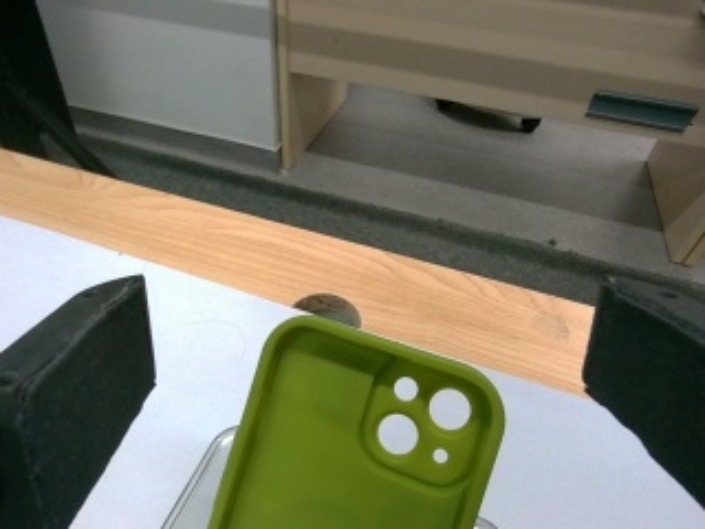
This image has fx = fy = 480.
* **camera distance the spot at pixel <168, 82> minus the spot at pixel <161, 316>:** 1.161 metres
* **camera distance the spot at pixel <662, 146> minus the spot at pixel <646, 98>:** 0.541 metres
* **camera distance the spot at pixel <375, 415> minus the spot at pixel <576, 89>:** -0.984 metres
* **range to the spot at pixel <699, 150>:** 1.398 metres
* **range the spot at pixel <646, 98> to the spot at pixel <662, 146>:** 0.657 metres
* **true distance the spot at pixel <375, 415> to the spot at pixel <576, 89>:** 1.198 metres
